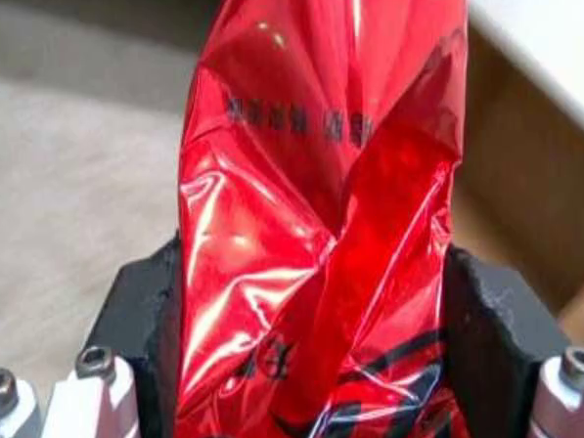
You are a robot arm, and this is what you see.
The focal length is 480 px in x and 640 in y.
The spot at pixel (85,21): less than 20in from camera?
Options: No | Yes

No

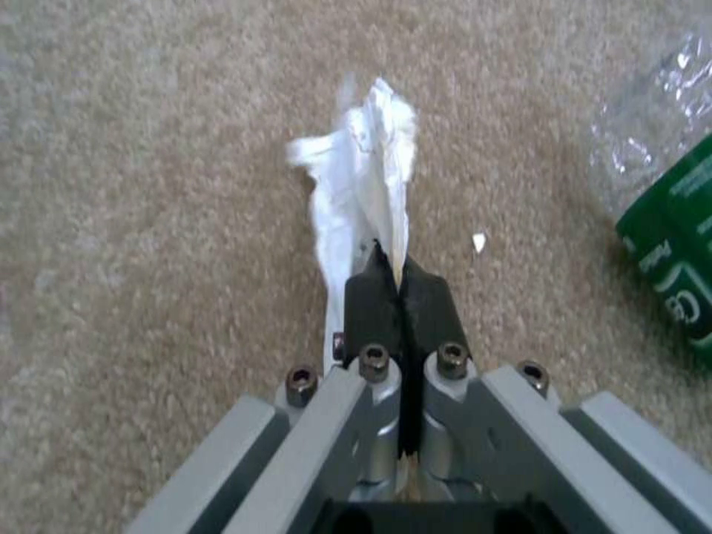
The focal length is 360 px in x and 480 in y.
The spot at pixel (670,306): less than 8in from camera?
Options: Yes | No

Yes

